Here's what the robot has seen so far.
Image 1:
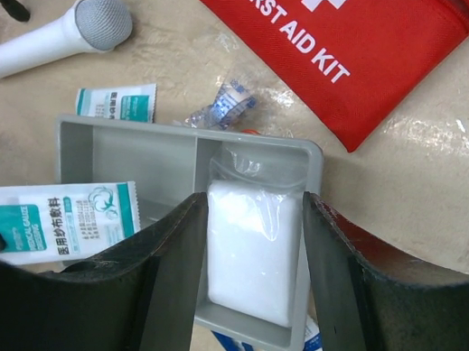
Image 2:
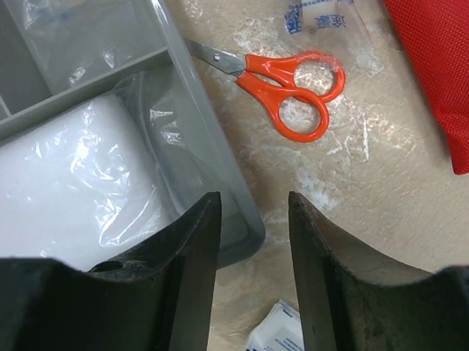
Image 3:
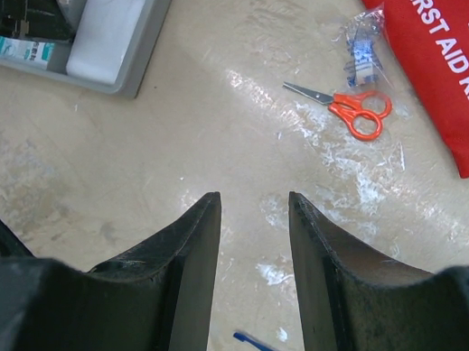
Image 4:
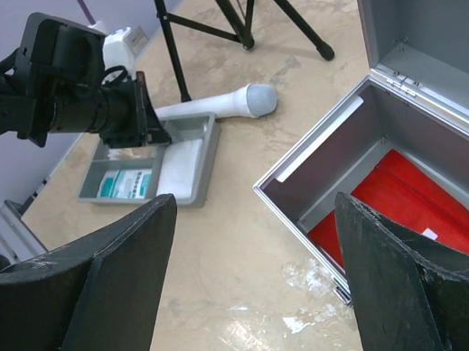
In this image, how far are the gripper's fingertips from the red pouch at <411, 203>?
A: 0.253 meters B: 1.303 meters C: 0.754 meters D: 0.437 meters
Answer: A
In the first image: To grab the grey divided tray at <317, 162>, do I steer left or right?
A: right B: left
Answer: A
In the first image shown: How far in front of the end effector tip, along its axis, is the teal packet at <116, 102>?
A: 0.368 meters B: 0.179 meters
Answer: B
